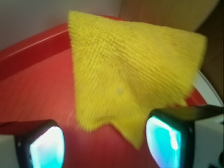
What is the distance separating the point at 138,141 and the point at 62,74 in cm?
8.6

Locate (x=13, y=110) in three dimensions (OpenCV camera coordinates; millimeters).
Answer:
(-76, 21, 90)

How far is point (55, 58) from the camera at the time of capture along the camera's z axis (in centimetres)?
11.0

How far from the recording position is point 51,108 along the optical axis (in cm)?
9.4

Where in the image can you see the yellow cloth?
[129, 73]

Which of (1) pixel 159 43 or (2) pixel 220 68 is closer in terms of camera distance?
(1) pixel 159 43

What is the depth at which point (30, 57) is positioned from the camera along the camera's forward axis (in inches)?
3.93

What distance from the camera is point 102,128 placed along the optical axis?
92 mm

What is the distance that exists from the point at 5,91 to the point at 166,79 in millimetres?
127

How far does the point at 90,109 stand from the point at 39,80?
5.5cm

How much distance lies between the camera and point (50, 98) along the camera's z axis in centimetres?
9.6

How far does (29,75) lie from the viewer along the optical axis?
10.1 cm

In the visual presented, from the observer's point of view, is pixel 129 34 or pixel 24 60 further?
pixel 24 60

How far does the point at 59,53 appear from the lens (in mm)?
112

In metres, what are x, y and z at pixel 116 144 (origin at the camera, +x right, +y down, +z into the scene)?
(0.008, 0.046, 0.089)

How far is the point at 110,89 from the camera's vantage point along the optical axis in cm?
8.0

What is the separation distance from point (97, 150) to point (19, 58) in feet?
0.327
